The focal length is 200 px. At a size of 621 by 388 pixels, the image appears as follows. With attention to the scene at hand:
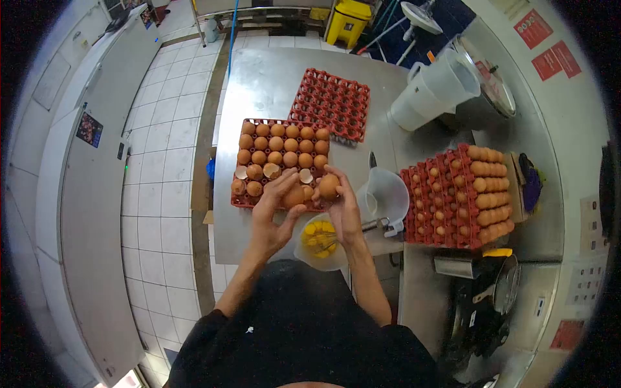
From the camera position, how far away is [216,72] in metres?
1.52

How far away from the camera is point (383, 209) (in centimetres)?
67.4

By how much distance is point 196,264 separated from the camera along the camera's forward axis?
1263 mm

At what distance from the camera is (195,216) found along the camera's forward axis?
1.28 m

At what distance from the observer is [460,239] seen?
16.73 inches

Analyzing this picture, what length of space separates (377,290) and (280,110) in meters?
0.65

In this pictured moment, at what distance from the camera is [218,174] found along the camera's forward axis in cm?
61.9

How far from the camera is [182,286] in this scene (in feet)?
3.94

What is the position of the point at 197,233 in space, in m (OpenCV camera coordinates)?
(-0.840, 0.303, 1.274)

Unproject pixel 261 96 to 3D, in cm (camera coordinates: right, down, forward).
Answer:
(-19.5, -37.5, 69.9)

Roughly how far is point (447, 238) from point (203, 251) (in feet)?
4.72

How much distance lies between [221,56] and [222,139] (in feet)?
5.71

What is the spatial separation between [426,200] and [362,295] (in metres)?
0.40

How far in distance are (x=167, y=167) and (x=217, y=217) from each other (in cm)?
115.3

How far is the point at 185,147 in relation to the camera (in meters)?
1.36

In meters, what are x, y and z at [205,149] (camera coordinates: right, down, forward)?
(-0.797, -0.326, 1.330)

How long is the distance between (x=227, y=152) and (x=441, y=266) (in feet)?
3.08

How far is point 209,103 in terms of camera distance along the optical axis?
1.38 meters
